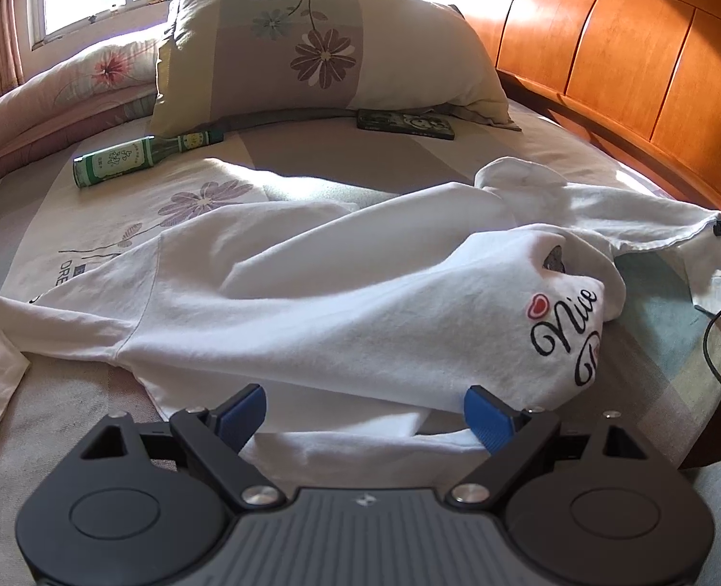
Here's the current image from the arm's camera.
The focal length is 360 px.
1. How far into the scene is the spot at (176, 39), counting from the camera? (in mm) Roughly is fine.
about 433 mm
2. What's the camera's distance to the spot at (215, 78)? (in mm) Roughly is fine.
about 452 mm
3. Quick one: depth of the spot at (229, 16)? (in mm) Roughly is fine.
about 429 mm
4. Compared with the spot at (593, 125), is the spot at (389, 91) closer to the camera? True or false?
true
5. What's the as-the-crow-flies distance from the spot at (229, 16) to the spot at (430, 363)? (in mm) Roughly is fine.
about 614 mm
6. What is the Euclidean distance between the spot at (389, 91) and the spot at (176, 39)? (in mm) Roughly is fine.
about 388 mm
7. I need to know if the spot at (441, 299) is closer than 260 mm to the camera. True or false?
true
